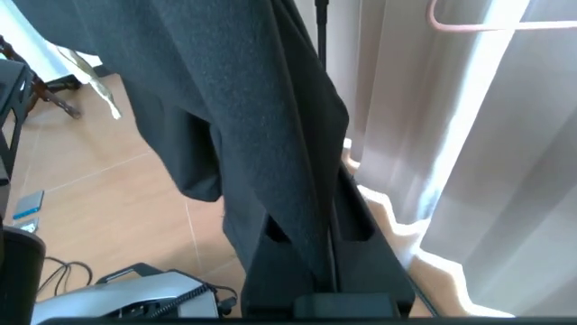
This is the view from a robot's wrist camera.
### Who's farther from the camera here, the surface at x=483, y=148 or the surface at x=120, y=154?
I'd go with the surface at x=120, y=154.

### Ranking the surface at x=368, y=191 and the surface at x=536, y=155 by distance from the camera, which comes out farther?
The surface at x=368, y=191, it's more distant.

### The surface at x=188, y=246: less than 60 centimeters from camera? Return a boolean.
false

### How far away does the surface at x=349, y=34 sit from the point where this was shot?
That's 101.8 centimeters.

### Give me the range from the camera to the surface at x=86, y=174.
I'd estimate 154.7 centimeters.

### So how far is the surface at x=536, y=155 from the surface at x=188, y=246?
Best guess: 115.0 centimeters.

